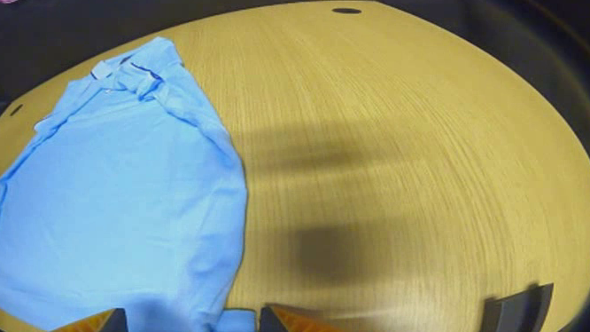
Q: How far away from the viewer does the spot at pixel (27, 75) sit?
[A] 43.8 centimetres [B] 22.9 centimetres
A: [A] 43.8 centimetres
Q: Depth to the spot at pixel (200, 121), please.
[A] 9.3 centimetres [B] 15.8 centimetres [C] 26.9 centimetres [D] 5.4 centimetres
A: [C] 26.9 centimetres
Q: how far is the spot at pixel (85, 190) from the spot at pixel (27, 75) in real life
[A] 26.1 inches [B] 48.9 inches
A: [A] 26.1 inches
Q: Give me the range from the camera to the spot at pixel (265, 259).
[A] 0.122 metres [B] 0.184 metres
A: [B] 0.184 metres
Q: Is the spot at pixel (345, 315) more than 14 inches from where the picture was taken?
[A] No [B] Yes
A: [A] No
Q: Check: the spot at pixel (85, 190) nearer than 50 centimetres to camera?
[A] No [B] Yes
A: [B] Yes
